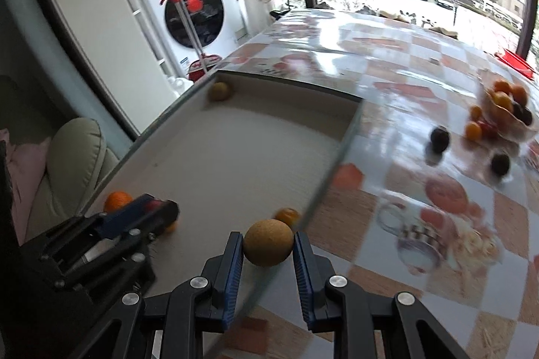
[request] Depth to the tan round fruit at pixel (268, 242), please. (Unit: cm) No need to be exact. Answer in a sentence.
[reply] Seen from the camera, the tan round fruit at pixel (268, 242) lies at a depth of 11 cm.
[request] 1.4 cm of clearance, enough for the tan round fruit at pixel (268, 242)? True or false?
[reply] false
